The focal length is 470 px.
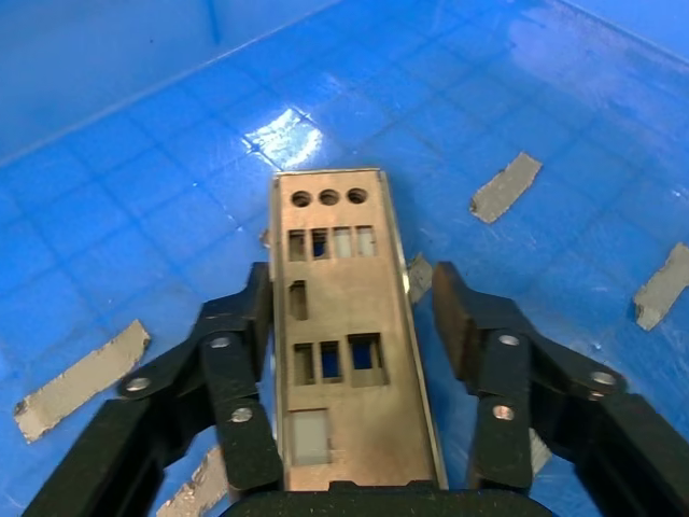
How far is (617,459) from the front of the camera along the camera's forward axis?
92mm

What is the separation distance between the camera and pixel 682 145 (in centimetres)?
24.1

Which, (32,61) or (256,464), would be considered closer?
(256,464)

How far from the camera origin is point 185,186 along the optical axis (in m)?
0.215

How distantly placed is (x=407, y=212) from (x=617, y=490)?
138mm

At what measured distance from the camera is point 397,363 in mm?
157

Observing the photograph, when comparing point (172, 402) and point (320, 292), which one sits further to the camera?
point (320, 292)

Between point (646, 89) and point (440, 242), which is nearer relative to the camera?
point (440, 242)

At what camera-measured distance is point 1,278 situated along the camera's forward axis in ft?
0.607

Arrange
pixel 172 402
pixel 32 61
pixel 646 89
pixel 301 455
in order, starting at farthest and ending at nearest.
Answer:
pixel 646 89 > pixel 32 61 > pixel 301 455 > pixel 172 402

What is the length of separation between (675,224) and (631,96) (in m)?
0.087

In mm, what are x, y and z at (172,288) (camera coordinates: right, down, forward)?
(-70, 12, 186)

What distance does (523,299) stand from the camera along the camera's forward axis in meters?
0.190

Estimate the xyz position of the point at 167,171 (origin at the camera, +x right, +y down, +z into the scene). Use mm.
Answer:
(-85, -41, 220)

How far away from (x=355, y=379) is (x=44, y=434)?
108 millimetres

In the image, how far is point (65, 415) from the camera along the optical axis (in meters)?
0.157

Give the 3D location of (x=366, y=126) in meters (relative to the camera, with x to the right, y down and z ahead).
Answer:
(0.011, -0.067, 0.241)

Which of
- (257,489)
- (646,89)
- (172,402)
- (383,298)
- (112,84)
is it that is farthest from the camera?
(646,89)

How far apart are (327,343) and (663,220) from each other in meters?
0.164

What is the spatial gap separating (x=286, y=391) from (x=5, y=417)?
0.328 ft

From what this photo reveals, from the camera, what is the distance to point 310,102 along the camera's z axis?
250 millimetres

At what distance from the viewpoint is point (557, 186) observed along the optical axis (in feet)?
0.734
